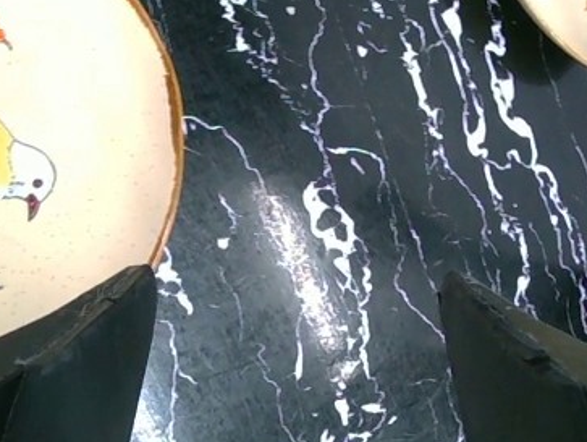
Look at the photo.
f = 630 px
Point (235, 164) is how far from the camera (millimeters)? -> Roughly 304 millimeters.
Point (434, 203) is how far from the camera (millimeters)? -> Roughly 375 millimeters.
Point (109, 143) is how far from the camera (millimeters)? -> Roughly 255 millimeters.
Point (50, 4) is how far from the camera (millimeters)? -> Roughly 244 millimeters.
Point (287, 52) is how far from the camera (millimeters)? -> Roughly 323 millimeters.
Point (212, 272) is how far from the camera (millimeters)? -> Roughly 295 millimeters.
